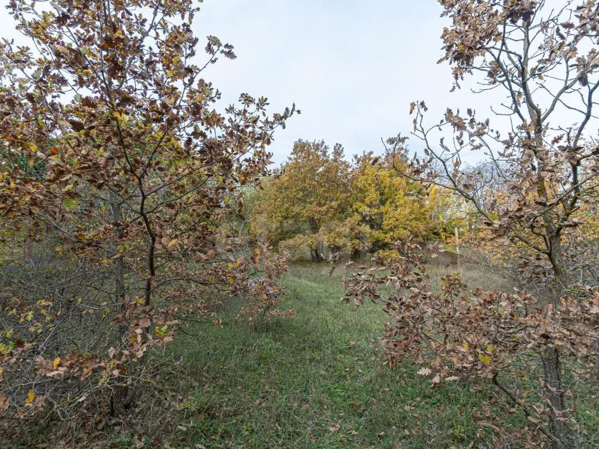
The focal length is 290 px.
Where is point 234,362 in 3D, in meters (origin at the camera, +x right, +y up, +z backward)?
(-1.17, -2.48, -5.14)

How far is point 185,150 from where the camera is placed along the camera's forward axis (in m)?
2.41

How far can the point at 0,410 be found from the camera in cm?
164

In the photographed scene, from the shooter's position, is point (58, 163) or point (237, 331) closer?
point (58, 163)

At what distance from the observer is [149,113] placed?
7.65ft

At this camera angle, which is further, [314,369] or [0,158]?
[314,369]

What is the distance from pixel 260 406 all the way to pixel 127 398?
1.80 metres

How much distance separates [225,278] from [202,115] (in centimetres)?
184

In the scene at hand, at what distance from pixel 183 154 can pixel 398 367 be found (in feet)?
17.4

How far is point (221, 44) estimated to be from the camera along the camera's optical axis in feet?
9.00

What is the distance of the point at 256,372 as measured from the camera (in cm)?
498

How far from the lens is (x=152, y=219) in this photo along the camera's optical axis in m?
3.21

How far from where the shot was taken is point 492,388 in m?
4.68

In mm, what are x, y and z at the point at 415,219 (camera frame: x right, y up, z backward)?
(6050, 266, -15146)

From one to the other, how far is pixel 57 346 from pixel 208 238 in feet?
7.74

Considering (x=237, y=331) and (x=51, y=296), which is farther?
(x=237, y=331)

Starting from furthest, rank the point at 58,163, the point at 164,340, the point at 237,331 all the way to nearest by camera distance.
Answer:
the point at 237,331
the point at 164,340
the point at 58,163

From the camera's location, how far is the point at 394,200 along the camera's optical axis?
16.0 m

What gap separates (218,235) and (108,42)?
2.01 meters

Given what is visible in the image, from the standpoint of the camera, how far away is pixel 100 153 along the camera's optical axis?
1915 mm

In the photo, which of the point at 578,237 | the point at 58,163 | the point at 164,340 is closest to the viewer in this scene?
the point at 58,163

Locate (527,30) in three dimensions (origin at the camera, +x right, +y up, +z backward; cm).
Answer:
(211, 180, -270)

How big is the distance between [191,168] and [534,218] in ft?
9.18
